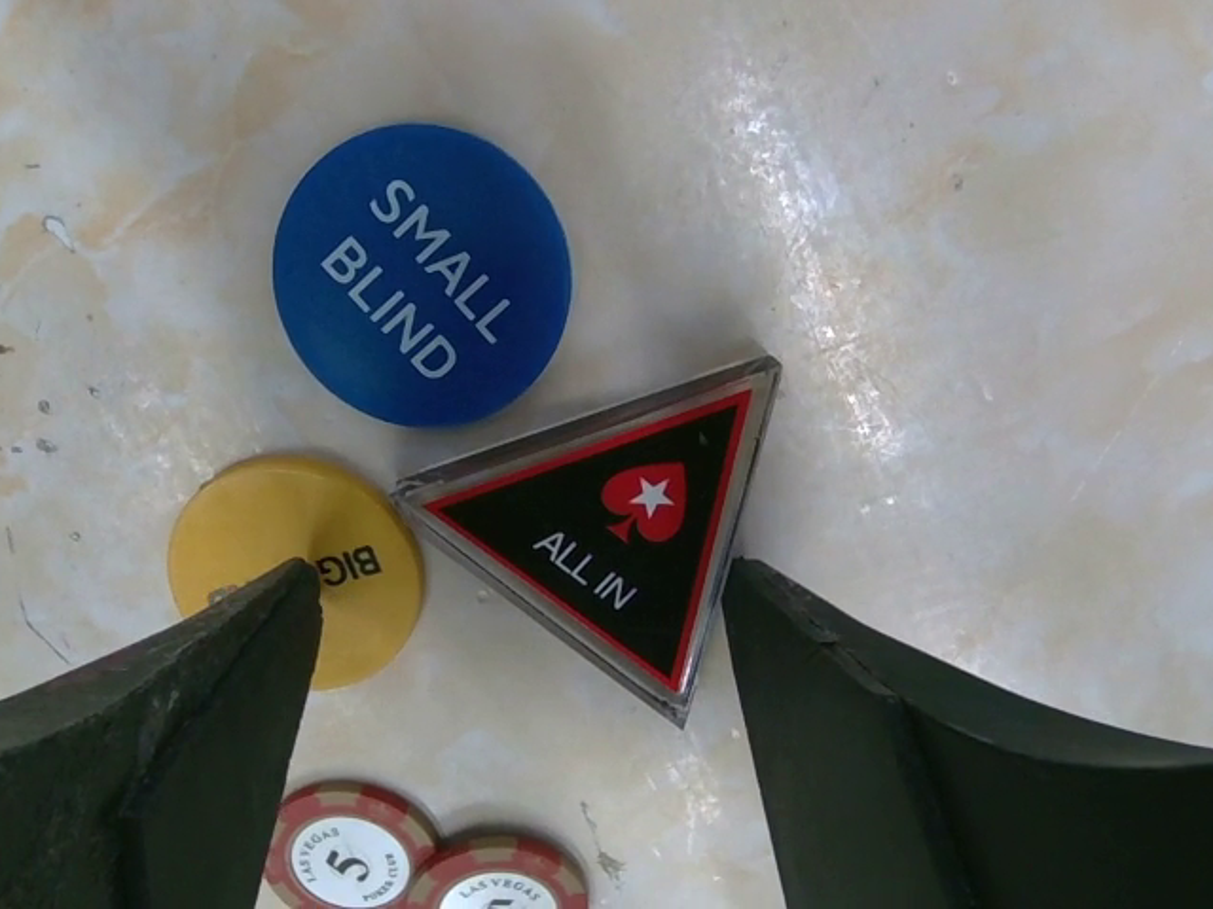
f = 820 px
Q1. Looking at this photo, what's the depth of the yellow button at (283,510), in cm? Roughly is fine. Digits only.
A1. 15

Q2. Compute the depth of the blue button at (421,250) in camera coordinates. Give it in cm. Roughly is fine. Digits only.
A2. 13

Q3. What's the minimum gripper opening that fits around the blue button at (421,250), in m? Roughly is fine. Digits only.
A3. 0.05

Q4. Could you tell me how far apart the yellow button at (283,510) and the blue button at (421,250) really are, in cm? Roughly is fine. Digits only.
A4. 5

